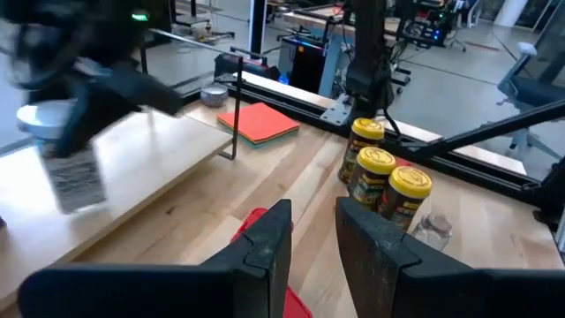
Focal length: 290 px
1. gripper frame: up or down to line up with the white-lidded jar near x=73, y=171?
It's down in the gripper's frame.
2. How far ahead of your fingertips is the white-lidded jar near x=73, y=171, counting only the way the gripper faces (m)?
Roughly 0.164 m.
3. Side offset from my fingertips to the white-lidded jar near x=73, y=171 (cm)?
22.1 cm left, more or less.
